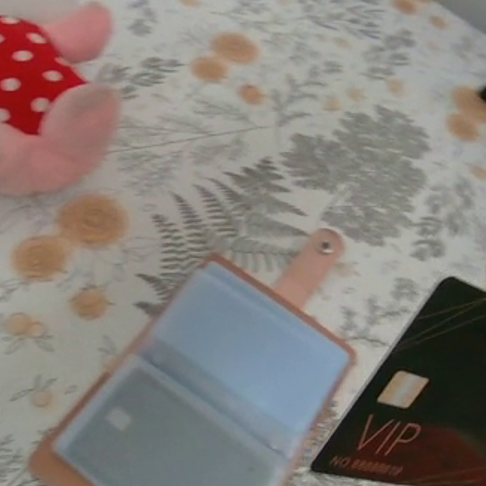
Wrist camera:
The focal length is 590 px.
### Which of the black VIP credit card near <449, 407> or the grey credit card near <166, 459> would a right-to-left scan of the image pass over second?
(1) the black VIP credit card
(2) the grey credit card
2

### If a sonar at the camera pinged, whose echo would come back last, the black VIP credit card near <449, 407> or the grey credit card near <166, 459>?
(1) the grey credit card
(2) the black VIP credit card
1

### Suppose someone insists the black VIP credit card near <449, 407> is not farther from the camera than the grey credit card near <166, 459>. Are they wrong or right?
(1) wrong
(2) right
2

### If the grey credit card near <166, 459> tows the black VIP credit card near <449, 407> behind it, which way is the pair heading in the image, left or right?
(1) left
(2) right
1

